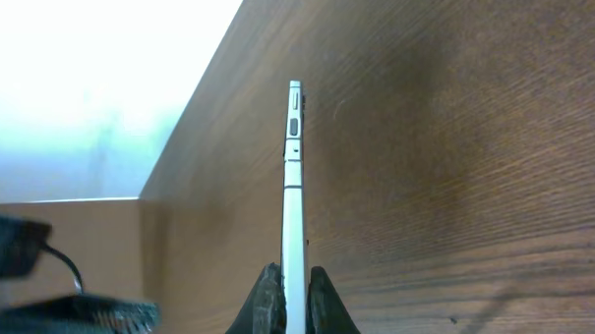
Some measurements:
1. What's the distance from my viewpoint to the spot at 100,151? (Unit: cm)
73.2 centimeters
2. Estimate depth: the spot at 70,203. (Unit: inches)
36.3 inches
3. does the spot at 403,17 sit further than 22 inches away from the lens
no
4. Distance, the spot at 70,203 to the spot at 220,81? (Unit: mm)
720 millimeters
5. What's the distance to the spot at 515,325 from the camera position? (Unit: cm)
16.4 centimeters
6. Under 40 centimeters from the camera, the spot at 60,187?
no
